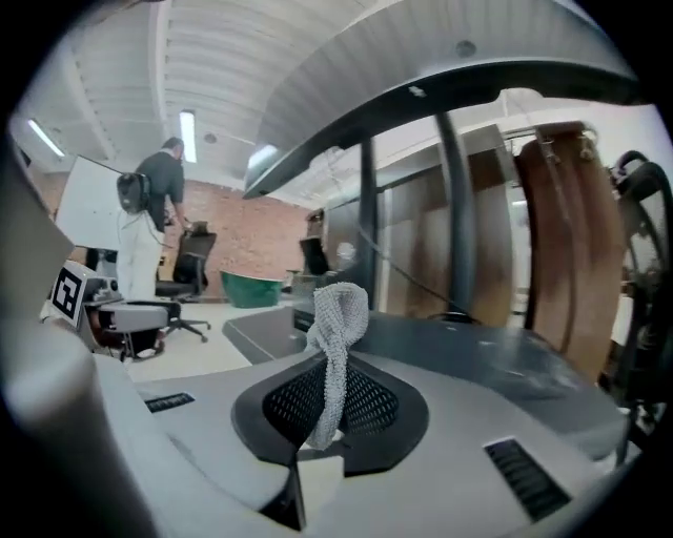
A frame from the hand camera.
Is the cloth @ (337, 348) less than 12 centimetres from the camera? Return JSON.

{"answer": true}

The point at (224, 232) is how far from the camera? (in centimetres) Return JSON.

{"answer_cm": 339.2}

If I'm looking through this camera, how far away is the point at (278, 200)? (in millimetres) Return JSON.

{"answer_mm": 4382}

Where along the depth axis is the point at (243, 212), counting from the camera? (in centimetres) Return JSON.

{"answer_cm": 370.3}

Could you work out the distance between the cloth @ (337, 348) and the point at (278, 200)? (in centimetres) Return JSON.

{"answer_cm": 506.8}

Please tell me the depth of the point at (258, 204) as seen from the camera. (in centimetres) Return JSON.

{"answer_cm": 396.6}

